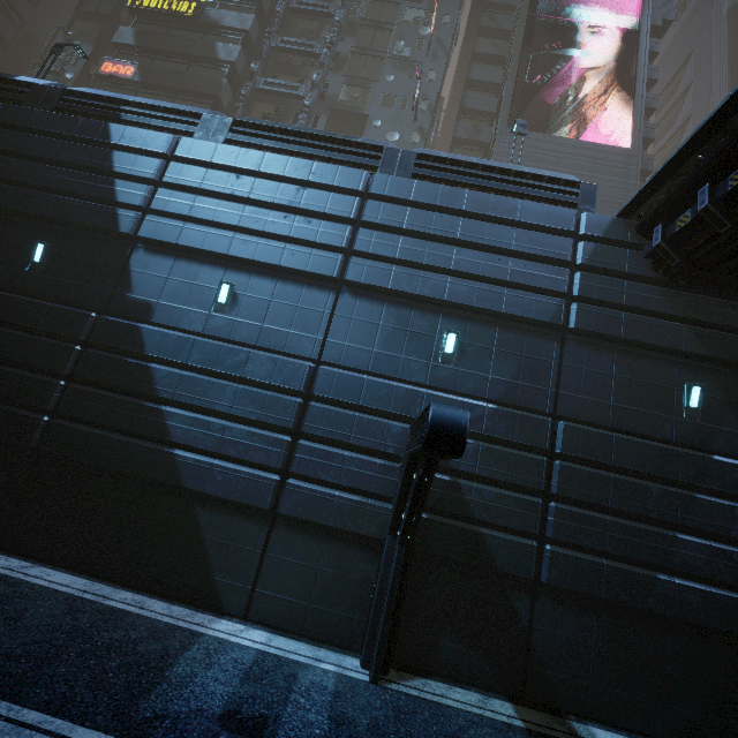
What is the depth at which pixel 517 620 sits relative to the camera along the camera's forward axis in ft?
26.0

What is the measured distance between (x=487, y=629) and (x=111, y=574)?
838cm

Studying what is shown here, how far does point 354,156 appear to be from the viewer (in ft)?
37.4

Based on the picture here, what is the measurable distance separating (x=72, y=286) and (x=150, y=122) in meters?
6.02

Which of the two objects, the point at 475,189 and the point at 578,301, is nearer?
the point at 578,301

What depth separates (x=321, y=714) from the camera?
5762 mm

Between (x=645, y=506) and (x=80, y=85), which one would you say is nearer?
(x=645, y=506)

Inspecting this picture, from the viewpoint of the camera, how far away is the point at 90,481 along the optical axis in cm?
882

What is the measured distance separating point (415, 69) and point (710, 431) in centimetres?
3175

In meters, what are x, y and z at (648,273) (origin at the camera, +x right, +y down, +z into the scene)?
(7.37, -2.51, 9.73)

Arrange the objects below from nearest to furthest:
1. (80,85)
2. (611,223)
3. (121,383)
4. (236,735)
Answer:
(236,735)
(121,383)
(611,223)
(80,85)

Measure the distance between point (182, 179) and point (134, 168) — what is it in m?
1.54

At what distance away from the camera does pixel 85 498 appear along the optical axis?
28.6 feet

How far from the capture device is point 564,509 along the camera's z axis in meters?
8.28

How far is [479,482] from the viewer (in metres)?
8.66

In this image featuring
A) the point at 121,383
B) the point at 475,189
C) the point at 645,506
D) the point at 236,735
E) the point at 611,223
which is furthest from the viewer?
the point at 475,189

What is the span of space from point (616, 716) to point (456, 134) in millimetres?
32785

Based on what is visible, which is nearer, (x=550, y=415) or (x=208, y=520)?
(x=208, y=520)

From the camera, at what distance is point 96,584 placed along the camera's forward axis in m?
8.05

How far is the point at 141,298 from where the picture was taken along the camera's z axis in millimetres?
10031

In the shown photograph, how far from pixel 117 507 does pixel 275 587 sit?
4171 mm

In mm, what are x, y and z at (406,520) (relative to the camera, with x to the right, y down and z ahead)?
(735, 2974, 7238)

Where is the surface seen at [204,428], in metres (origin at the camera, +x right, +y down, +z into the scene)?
(-3.96, 1.43, 8.88)
